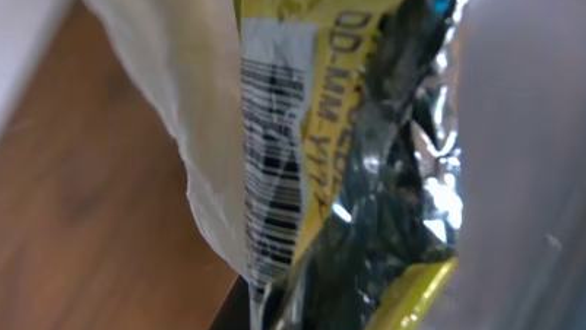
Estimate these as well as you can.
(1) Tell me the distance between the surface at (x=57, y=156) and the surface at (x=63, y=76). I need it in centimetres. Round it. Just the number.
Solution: 6
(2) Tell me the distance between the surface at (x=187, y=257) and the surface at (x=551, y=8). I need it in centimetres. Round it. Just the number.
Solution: 26
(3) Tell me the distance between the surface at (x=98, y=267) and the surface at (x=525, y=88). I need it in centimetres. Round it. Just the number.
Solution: 29
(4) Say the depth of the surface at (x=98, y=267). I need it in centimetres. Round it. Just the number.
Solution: 32
